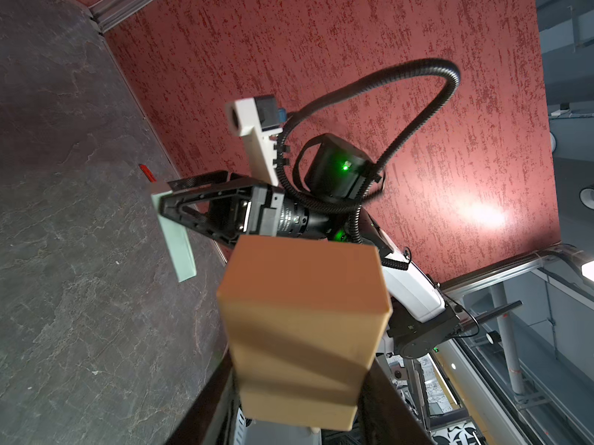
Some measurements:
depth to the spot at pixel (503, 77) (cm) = 63
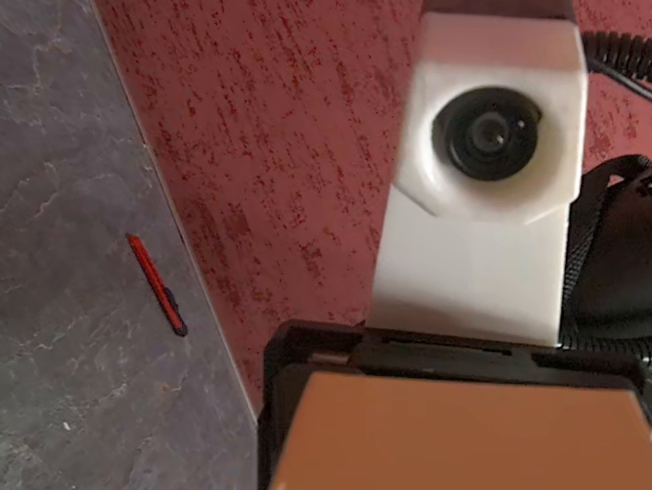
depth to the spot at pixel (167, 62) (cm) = 84
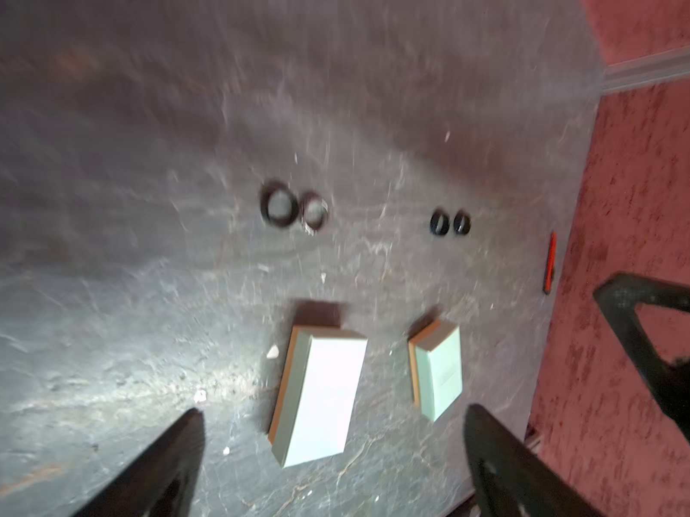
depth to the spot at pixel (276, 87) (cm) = 17
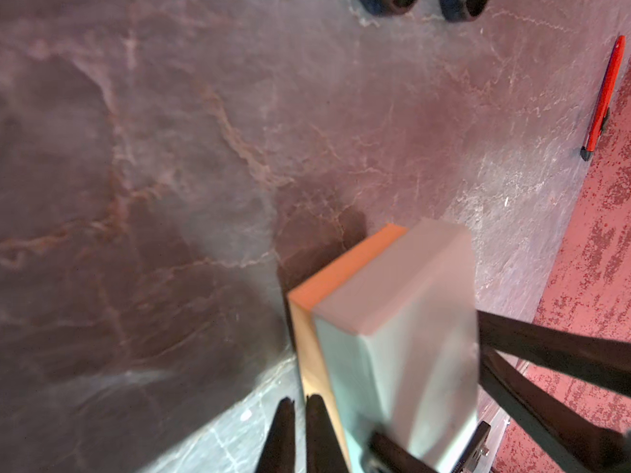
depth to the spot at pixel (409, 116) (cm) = 11
